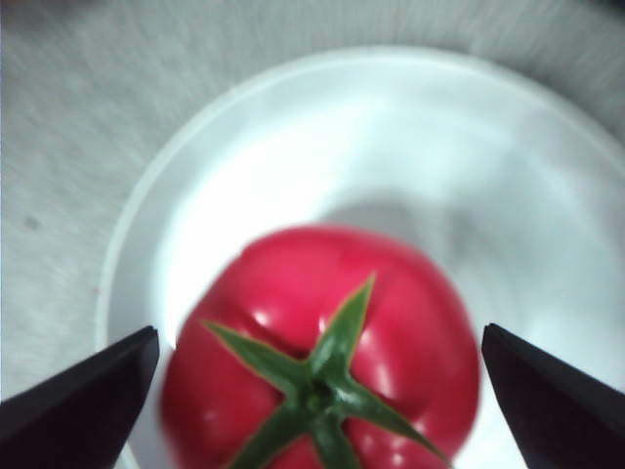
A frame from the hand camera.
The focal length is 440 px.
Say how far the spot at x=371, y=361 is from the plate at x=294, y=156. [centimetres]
8.5 cm
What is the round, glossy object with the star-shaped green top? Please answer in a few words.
A red tomato
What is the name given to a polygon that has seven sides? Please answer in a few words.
A heptagon
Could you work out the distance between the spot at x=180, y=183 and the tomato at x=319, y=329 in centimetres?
8.8 cm
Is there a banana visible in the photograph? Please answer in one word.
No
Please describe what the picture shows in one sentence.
A red tomato with a green stem top is seen from above over a pale round dish on a grey surface, with two dark gripper fingers at the lower edges of the view.
